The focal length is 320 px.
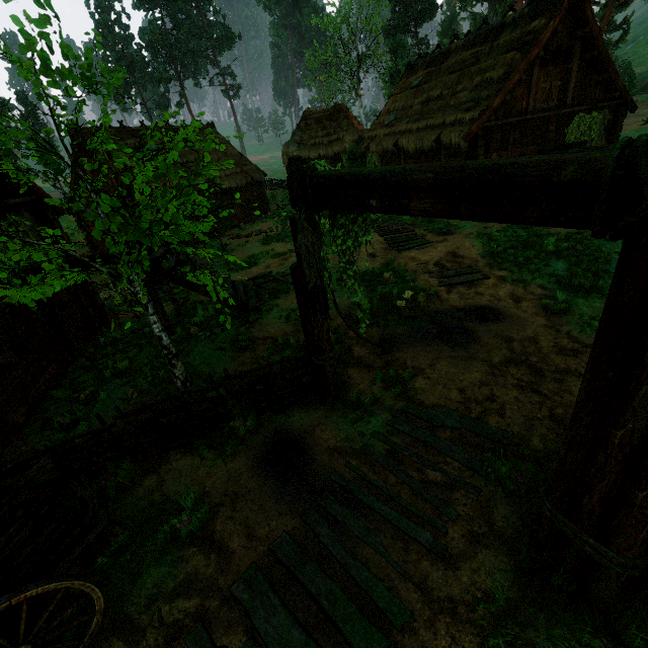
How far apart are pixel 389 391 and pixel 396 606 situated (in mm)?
2906

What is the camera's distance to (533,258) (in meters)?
9.29

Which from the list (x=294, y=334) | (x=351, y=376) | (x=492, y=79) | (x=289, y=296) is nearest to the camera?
(x=351, y=376)

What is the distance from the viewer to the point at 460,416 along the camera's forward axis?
4.85 m

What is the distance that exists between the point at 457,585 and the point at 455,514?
687mm

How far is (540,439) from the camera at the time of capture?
4371 millimetres

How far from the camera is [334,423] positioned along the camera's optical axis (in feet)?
16.8

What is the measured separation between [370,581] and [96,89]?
19.6 feet

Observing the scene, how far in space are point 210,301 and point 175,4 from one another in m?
76.6

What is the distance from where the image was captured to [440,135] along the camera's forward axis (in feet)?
49.8

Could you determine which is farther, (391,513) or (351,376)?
(351,376)

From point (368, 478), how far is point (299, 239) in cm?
324

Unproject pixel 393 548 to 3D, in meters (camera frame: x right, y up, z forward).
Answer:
(0.74, -2.40, 3.47)

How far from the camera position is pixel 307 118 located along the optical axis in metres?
25.7

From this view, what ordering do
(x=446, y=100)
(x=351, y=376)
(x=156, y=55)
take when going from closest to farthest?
(x=351, y=376)
(x=446, y=100)
(x=156, y=55)

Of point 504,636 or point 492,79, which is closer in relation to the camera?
point 504,636

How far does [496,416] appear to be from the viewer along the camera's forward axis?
4789mm

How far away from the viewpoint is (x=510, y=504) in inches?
145

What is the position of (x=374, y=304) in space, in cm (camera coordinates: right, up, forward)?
(121, 48, 782)

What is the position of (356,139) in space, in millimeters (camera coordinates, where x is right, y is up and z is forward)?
(2453, 13777, 24156)

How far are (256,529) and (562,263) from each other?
9.79 meters

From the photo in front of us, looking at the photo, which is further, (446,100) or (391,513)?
(446,100)

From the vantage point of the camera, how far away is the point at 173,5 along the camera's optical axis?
190ft
